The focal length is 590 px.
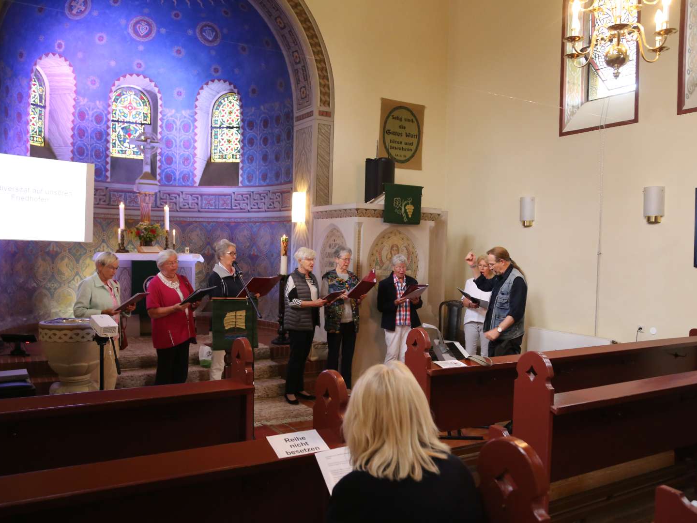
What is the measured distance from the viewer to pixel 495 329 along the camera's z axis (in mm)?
4921

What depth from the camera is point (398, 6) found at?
7.75 meters

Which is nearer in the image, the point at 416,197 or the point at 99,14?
the point at 416,197

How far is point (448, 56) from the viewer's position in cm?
819

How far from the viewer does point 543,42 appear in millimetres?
6818

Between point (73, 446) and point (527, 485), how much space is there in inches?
81.4

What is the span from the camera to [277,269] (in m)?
8.34

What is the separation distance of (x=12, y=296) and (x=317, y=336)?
3.63 m

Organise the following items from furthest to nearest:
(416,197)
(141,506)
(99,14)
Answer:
(99,14) > (416,197) > (141,506)

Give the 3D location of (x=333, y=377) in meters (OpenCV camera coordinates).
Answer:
(-0.06, 0.46, 2.33)

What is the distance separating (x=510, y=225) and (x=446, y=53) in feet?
9.02

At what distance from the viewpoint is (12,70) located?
674 centimetres

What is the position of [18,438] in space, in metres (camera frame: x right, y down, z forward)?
(-1.41, 0.76, 2.50)

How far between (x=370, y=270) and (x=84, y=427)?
4.00 meters

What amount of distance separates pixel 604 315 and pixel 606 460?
3157 mm

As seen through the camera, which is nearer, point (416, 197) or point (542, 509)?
point (542, 509)

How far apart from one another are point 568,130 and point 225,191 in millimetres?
4861

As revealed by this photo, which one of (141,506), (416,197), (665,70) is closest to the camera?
(141,506)

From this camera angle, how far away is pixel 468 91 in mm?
7862

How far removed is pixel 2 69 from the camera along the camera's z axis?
638cm

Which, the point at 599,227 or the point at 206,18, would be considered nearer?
the point at 599,227

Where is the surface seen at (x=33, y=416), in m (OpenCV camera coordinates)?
(-1.32, 0.65, 2.46)

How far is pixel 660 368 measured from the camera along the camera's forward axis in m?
4.69
